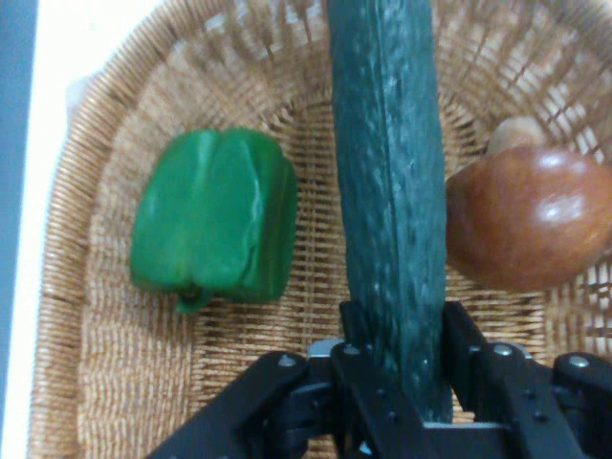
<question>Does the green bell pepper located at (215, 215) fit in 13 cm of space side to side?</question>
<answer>Yes</answer>
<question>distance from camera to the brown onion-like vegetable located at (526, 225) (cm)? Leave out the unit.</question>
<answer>22.6</answer>
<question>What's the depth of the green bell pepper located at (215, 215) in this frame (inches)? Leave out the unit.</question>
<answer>10.4</answer>
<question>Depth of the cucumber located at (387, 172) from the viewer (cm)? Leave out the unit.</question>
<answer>16.5</answer>
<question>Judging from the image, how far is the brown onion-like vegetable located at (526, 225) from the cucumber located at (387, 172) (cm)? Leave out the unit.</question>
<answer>8.8</answer>
